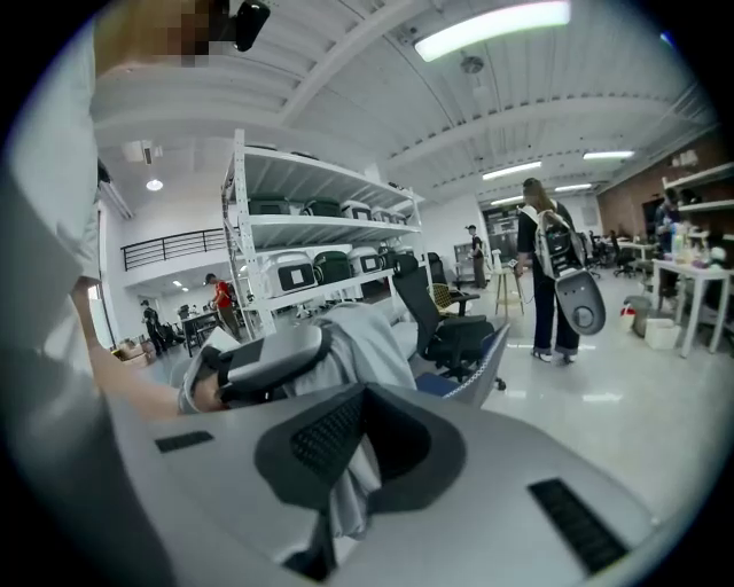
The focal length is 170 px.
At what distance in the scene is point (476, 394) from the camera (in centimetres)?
36.4

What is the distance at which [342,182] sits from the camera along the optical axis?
1.324 meters

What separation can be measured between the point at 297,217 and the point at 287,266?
299 millimetres

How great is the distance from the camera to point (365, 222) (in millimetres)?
1301

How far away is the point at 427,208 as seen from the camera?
508.4 cm

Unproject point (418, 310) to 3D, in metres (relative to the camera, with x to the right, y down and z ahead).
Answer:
(0.344, 0.100, 1.187)

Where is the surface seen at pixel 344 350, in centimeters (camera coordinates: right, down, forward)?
(-1.6, 3.6, 11.1)

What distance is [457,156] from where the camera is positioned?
258.5cm

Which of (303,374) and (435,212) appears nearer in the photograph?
(303,374)

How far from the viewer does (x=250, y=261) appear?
27.39 inches

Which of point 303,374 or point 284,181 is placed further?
point 284,181

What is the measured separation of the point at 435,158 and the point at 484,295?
2.993 meters

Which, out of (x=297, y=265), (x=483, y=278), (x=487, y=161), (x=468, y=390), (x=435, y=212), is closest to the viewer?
(x=468, y=390)

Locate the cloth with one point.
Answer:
(368, 338)

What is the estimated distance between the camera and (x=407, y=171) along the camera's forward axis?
303.4 cm

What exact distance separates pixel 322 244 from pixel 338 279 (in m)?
0.648

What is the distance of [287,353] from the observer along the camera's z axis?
0.331ft

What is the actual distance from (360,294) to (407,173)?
310.1cm
